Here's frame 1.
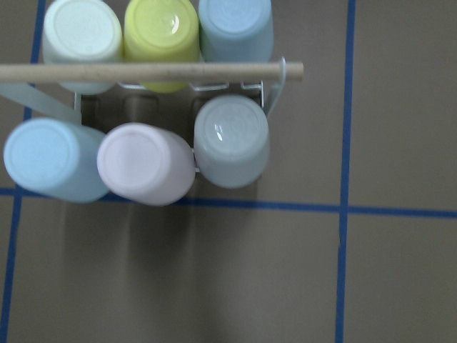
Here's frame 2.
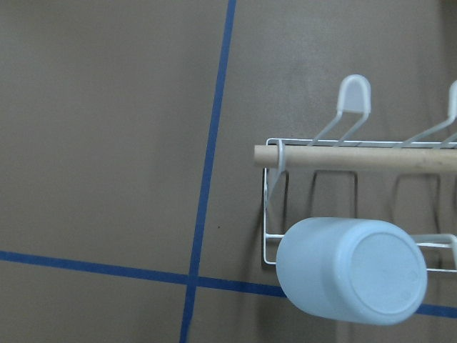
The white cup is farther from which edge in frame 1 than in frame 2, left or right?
right

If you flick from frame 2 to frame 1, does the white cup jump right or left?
left

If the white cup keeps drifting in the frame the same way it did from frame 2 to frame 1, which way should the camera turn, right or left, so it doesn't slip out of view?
left

